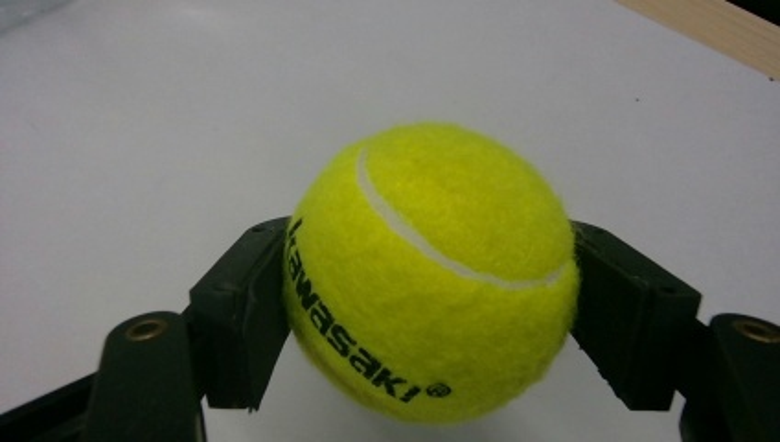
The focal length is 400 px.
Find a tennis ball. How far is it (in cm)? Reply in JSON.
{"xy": [431, 280], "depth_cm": 6.7}
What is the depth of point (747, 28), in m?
0.271
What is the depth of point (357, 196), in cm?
7.3
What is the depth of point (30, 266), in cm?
17.2
